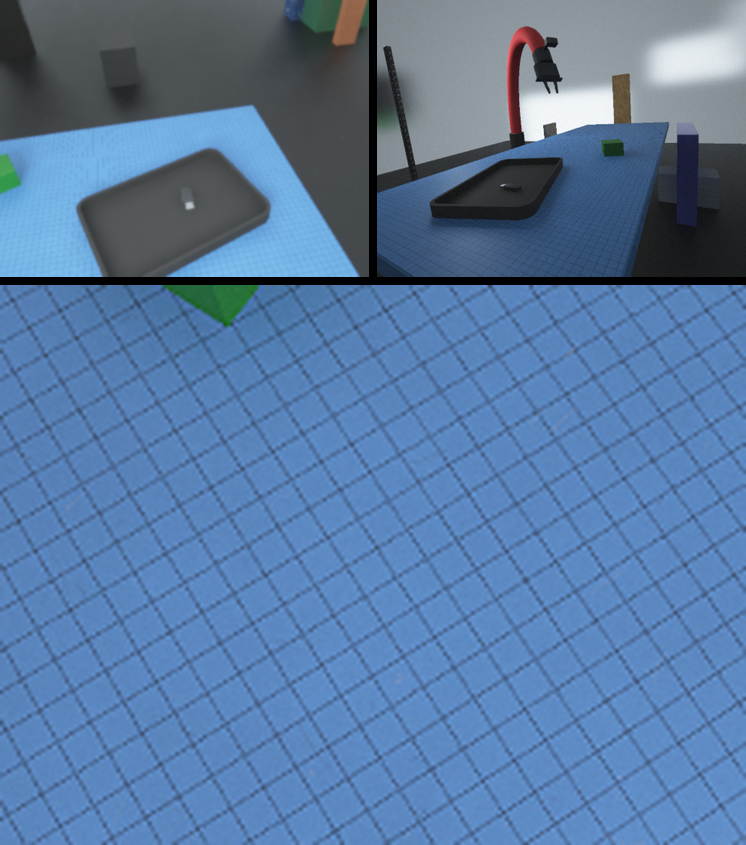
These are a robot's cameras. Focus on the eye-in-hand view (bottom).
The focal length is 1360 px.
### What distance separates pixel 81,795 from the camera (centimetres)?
Depth: 37.8 centimetres.

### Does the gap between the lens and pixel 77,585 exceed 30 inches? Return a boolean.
false

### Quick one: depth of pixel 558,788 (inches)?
Its depth is about 14.6 inches.

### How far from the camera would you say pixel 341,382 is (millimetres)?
Estimated at 405 millimetres.

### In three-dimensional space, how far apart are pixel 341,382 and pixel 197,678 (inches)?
Best guess: 3.8 inches.

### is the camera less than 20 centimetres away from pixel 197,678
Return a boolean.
false

